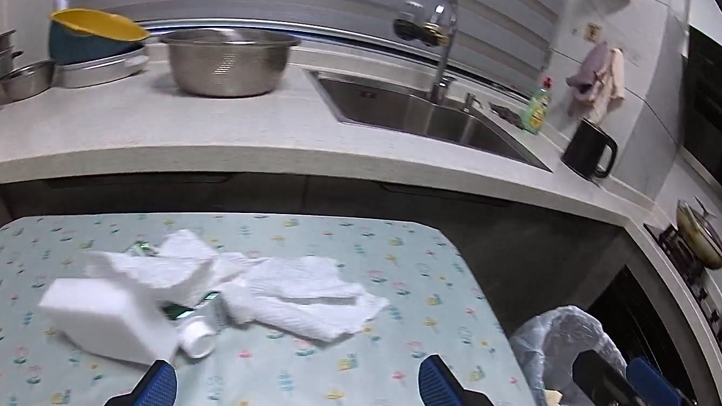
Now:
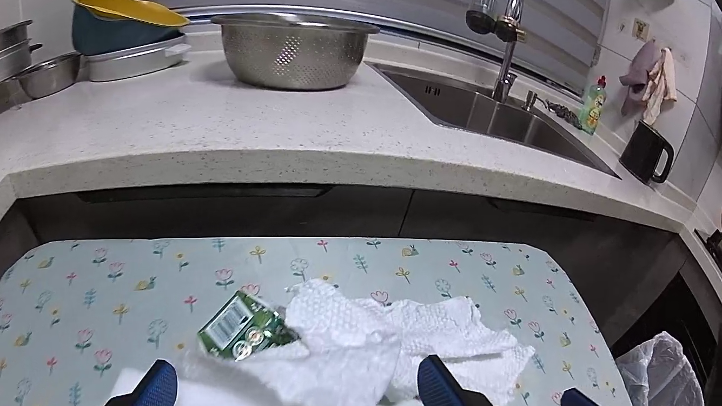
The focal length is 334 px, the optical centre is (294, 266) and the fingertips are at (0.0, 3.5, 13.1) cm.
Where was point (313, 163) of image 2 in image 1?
[217, 155]
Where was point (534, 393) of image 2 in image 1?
[386, 338]
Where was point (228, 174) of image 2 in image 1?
[153, 165]
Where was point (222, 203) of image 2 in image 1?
[150, 188]
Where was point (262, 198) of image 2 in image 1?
[182, 184]
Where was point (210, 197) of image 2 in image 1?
[141, 183]
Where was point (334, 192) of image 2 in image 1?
[237, 179]
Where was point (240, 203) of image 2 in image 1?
[165, 187]
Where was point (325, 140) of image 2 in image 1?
[230, 137]
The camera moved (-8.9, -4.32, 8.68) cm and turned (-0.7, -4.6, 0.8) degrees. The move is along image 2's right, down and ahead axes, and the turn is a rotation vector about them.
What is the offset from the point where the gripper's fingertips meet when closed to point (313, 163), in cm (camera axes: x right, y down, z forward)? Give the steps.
In image 1: (217, 155)
Lens distortion: too large to triangulate
Estimated depth ≈ 32.7 cm
Right of the camera ≈ 1.9 cm
Down from the camera ≈ -10.5 cm
Offset = (right, down, depth) - fingertips = (1.9, -10.5, 32.7) - (0.0, 3.5, 13.1) = (1.9, -14.0, 19.6) cm
Is that point where the fingertips would close? no
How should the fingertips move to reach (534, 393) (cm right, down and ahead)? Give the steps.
In image 1: (386, 338)
Lens distortion: too large to triangulate
Estimated depth ≈ 21.2 cm
Right of the camera ≈ 20.2 cm
Down from the camera ≈ 10.7 cm
Offset = (right, down, depth) - fingertips = (20.2, 10.7, 21.2) - (0.0, 3.5, 13.1) = (20.2, 7.2, 8.1) cm
Is that point where the fingertips would close? no
